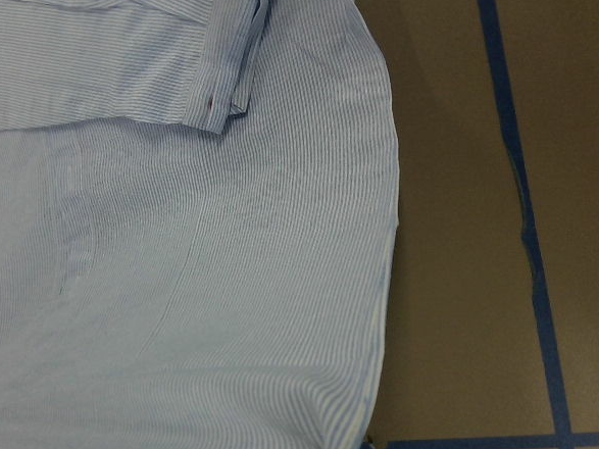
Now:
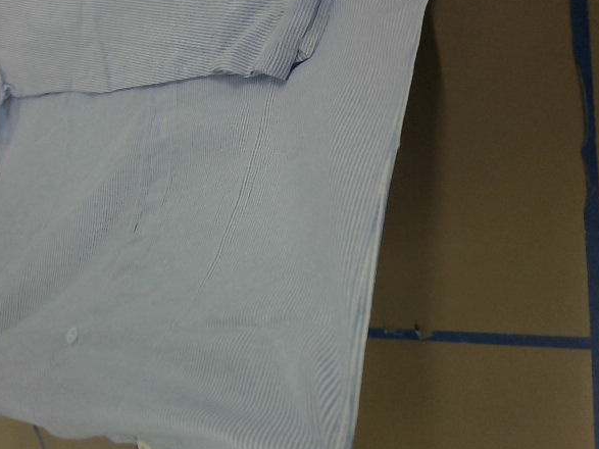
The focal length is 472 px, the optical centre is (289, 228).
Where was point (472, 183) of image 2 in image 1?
[415, 274]
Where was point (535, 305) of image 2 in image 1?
[494, 404]
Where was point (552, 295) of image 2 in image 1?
[511, 391]
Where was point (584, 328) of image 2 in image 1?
[548, 424]
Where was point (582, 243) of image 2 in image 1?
[534, 333]
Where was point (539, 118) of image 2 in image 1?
[476, 205]
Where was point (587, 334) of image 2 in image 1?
[552, 431]
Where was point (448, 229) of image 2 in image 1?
[394, 325]
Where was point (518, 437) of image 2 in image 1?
out of view
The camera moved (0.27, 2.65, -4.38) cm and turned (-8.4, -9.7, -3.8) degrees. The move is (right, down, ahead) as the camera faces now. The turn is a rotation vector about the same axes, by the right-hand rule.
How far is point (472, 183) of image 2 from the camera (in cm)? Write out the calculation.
Match in image 1: (415, 274)
Lens distortion: small
Corrected for the turn = (415, 274) rotated by (8.4, 9.7, 3.8) degrees = (503, 217)
Disparity in y = 217 - 183 = 34 px
Pixels from centre = 217 - 228 = -11 px
Depth = (focal length * move down - pixels from centre * move ahead) / disparity = (472 * 2.65 - (-11) * (-4.38)) / 34 = (1250.8 - 48.18) / 34 = 1202.62 / 34 = 35.4 cm
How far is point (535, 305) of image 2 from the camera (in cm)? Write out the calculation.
Match in image 1: (494, 404)
Lens distortion: small
Corrected for the turn = (494, 404) rotated by (8.4, 9.7, 3.8) degrees = (574, 357)
Disparity in y = 357 - 305 = 52 px
Pixels from centre = 357 - 228 = 129 px
Depth = (focal length * move down - pixels from centre * move ahead) / disparity = (472 * 2.65 - 129 * (-4.38)) / 52 = (1250.8 - (-565.02)) / 52 = 1815.82 / 52 = 34.9 cm
